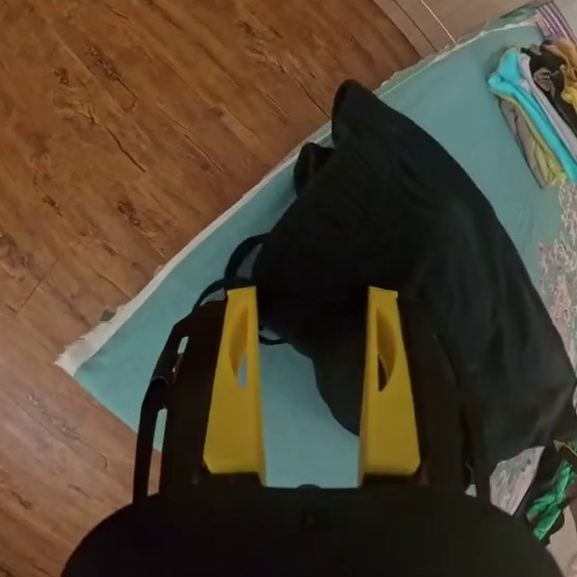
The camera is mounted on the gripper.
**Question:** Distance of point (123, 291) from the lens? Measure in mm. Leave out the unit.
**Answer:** 593

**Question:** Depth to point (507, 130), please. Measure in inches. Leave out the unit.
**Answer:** 15.5

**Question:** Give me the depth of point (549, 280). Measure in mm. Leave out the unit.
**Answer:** 445

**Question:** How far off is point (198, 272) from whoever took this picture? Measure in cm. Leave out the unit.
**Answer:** 19.5

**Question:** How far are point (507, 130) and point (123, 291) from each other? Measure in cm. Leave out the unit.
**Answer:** 84.1

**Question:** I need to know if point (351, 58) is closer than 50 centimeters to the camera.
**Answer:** No.

